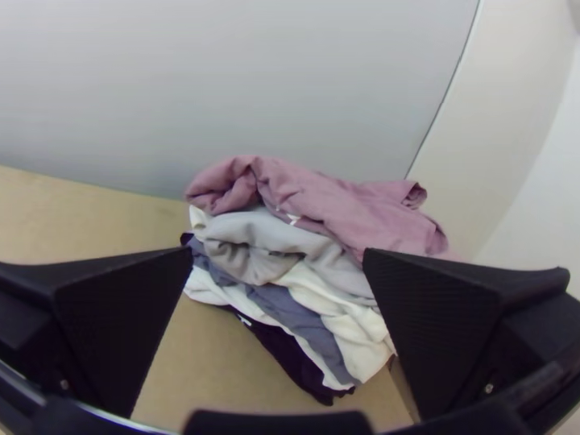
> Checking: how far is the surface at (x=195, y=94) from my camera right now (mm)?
437 millimeters
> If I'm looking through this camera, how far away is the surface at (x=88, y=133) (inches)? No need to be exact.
16 inches
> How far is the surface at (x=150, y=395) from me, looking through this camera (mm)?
219 millimeters
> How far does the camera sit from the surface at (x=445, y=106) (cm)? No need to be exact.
62 centimeters
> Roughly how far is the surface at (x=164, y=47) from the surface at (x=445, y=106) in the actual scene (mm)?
686 millimeters
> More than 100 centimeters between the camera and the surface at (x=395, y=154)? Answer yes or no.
No
